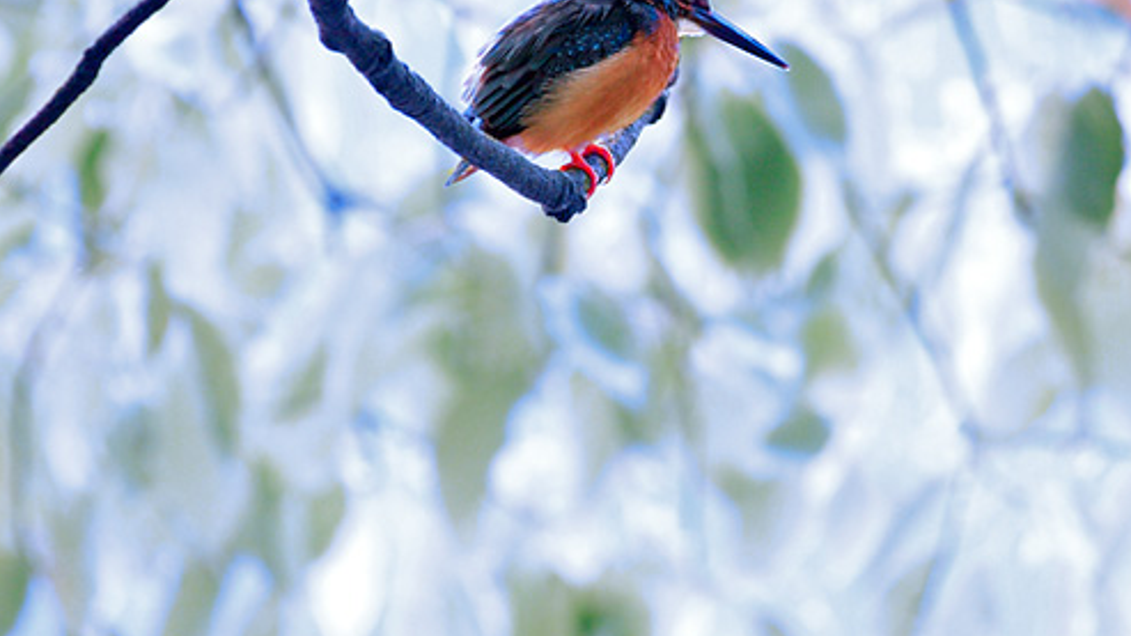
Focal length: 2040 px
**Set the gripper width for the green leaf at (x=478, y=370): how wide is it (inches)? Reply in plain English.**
It's about 2 inches across.

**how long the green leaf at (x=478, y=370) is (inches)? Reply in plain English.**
Maybe 5 inches.

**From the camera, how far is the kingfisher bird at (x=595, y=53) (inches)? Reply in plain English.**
It's 34 inches away.

